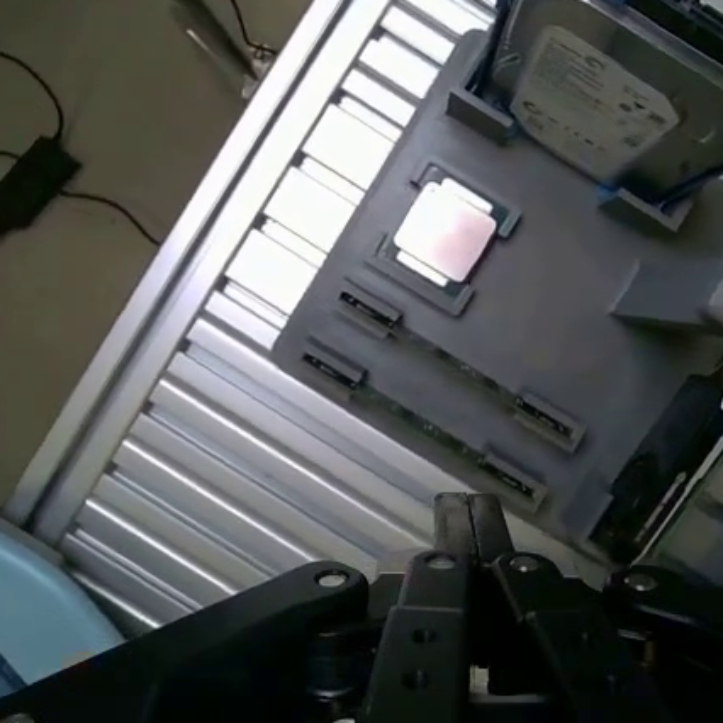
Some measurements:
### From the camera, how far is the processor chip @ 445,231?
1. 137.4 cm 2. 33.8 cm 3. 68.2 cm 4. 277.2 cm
2.

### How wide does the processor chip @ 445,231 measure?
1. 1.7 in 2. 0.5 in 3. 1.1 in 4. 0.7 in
1.

